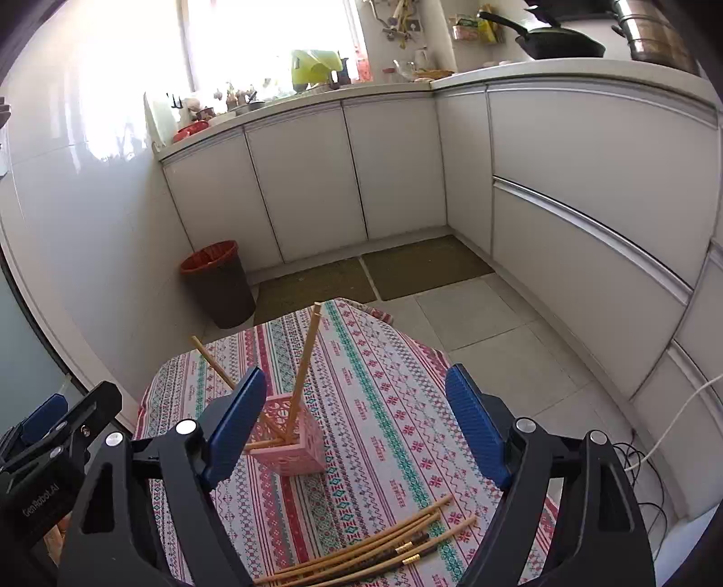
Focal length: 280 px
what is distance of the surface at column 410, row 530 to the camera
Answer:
23.2 centimeters
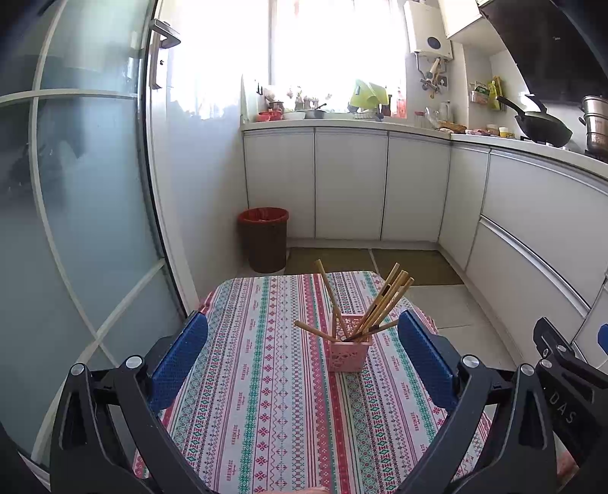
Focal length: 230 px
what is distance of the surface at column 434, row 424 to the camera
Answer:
27.9 centimeters
